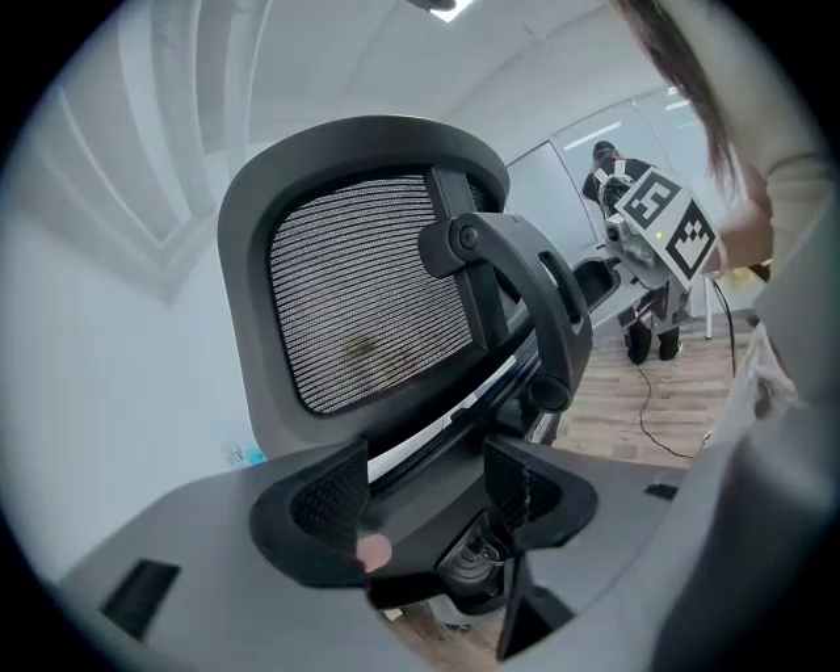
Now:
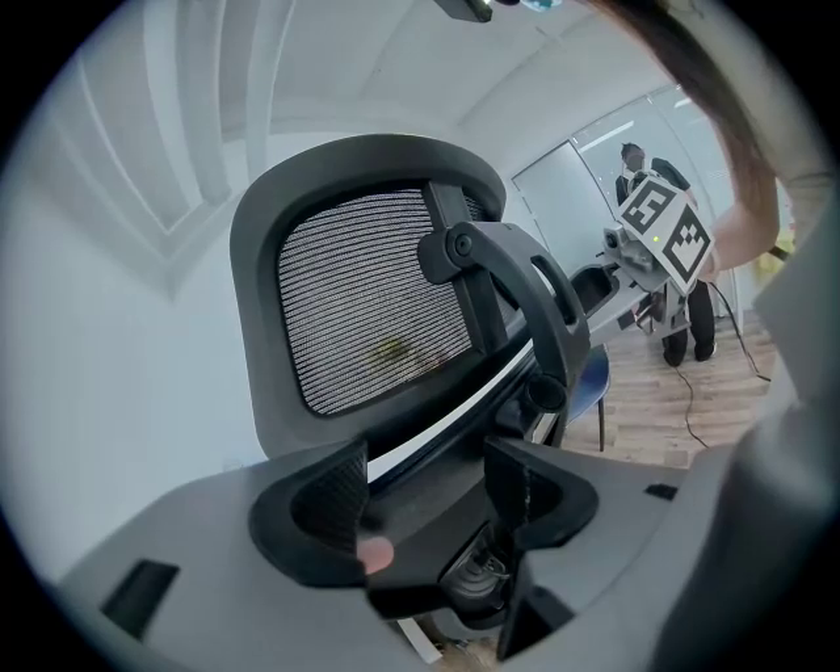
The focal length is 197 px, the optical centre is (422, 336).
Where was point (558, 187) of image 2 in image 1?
[535, 186]
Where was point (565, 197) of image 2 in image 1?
[541, 196]
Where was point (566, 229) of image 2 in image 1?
[541, 227]
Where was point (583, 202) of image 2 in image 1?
[559, 202]
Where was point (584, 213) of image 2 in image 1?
[560, 213]
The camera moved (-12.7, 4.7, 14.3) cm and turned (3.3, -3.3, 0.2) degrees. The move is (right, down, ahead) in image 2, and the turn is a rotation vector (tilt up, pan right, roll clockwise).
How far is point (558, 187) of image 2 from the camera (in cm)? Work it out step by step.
Match in image 1: (535, 186)
Lens distortion: too large to triangulate
Depth by eye ≈ 163.5 cm
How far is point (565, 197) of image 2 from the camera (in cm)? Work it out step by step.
Match in image 1: (541, 196)
Lens distortion: too large to triangulate
Depth by eye ≈ 164.4 cm
